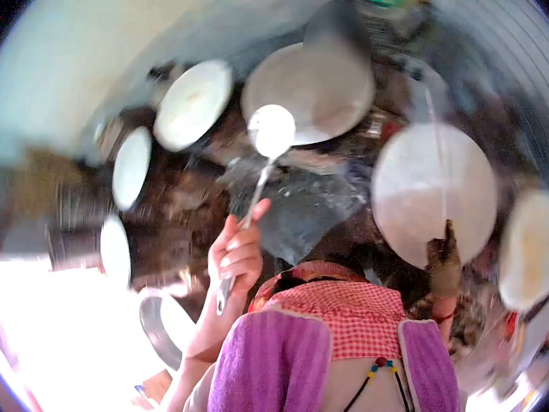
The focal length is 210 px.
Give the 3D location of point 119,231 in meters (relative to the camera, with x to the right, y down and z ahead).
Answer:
(-0.761, 0.128, 0.823)

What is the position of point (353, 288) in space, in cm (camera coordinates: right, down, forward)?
(14.7, 15.5, 35.2)

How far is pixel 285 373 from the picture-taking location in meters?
0.149

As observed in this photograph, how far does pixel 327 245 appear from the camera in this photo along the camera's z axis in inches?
50.85

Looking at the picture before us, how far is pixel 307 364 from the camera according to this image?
15.9 centimetres

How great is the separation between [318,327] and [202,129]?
673mm

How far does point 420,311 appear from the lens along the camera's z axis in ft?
1.555

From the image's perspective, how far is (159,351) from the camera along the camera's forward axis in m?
0.903

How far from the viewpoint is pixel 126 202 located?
85.9 centimetres

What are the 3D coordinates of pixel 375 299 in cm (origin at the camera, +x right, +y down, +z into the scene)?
(17.8, 16.8, 31.8)

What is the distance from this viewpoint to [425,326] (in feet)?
0.743

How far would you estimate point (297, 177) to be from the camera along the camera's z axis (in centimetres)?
137.7

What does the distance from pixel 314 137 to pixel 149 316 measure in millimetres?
1255

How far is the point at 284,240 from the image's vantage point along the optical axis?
1408 mm
